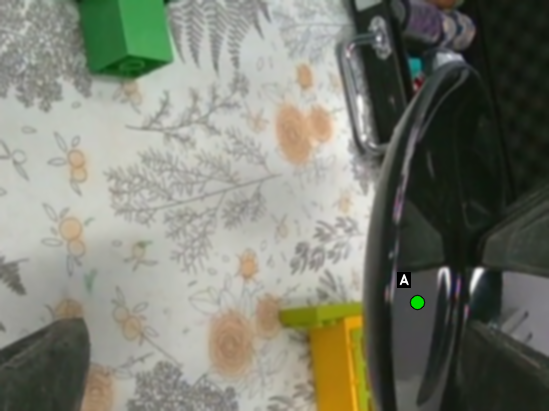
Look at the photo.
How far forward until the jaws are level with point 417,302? 6.4 cm.
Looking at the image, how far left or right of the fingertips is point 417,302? 5.4 cm right.
